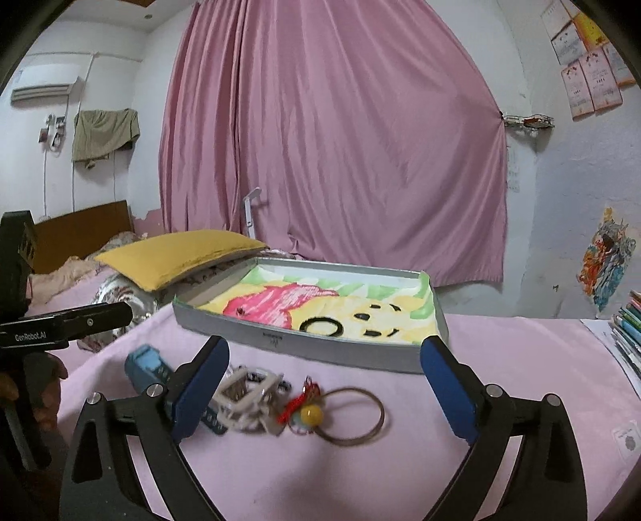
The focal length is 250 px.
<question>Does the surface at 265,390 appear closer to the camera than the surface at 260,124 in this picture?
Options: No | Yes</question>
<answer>Yes</answer>
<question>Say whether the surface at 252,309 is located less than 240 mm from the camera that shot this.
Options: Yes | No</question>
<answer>No</answer>
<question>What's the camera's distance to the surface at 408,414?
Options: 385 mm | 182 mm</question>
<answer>182 mm</answer>
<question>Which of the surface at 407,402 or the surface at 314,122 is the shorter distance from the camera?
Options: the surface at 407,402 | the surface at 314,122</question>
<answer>the surface at 407,402</answer>
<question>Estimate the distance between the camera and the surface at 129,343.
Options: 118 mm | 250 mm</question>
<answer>250 mm</answer>
